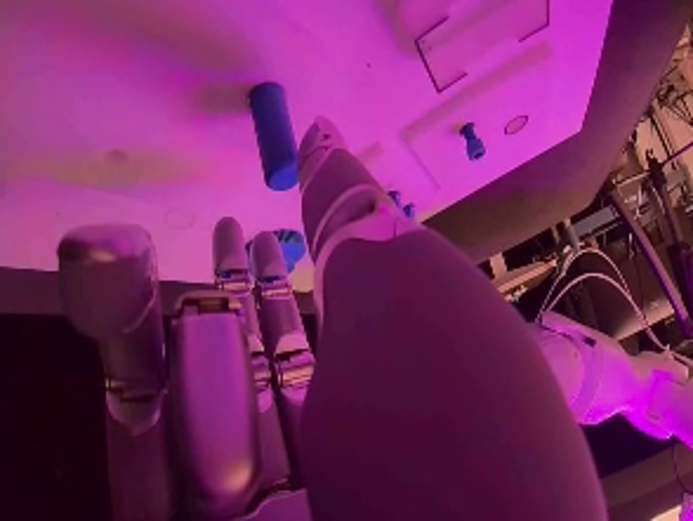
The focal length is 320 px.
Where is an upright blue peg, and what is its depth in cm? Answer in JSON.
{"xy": [274, 137], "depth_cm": 11.8}
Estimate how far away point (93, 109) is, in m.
0.10
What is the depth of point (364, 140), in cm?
19.5
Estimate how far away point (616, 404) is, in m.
0.36
